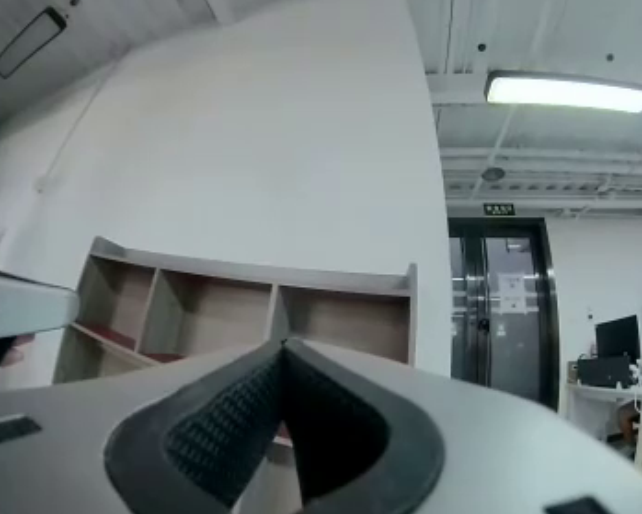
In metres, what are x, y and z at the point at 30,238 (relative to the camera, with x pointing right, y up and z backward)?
(-1.468, 0.021, -0.981)

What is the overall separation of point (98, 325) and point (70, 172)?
96.2 cm

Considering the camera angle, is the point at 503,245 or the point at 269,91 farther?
the point at 503,245

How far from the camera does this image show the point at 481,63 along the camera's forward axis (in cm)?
152.6

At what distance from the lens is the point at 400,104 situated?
77.5cm

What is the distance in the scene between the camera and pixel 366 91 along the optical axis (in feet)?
2.681

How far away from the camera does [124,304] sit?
748 millimetres

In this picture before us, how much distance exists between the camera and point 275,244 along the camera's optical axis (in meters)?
0.717

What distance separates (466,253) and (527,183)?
3.673ft

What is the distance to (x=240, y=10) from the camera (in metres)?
1.224

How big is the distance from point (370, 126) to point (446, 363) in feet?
2.143

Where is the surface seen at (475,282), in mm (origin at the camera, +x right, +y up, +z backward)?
(1897, -360, -3302)

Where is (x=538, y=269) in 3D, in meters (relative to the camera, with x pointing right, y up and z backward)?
(2.735, -0.257, -3.148)

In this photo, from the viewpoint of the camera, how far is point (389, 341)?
595 millimetres

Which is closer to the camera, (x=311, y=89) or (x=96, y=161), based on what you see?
(x=311, y=89)

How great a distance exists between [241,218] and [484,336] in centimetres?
335.7

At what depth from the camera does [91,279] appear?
0.682m

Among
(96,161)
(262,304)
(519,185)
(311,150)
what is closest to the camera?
(262,304)

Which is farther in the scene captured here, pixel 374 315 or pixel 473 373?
pixel 473 373

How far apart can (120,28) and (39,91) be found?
1.561m

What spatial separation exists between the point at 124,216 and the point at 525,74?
2061mm

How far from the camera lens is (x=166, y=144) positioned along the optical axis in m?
0.936

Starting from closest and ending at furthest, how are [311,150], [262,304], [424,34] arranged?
1. [262,304]
2. [311,150]
3. [424,34]
